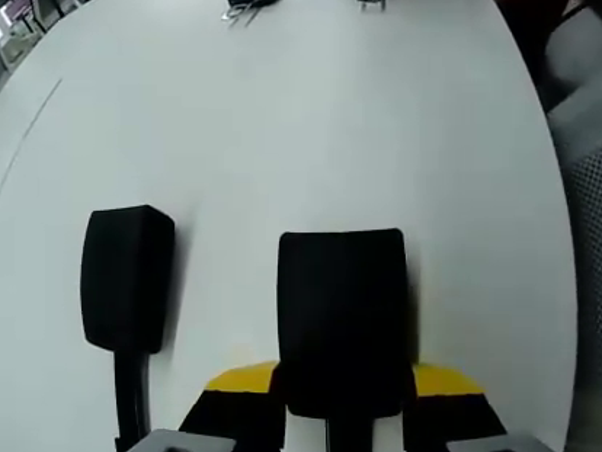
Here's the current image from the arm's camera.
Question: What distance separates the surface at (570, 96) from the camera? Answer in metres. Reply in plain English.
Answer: The distance from the camera to the surface at (570, 96) comes out to 0.136 meters.

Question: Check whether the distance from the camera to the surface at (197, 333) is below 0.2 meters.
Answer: Yes.

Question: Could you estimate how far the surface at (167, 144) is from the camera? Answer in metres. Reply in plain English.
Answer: The surface at (167, 144) is at a depth of 0.189 meters.

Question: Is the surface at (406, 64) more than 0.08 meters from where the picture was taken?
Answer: Yes.

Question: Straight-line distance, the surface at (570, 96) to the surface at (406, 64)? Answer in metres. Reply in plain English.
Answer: Taking depth into account, the surface at (570, 96) and the surface at (406, 64) are 0.123 meters apart.

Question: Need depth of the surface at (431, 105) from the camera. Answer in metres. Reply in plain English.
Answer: The z-distance from the camera to the surface at (431, 105) is 0.163 meters.

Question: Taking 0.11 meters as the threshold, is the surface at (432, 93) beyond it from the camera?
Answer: Yes.

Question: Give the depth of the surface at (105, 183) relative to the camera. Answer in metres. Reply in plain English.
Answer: The estimated depth of the surface at (105, 183) from the camera is 0.189 meters.

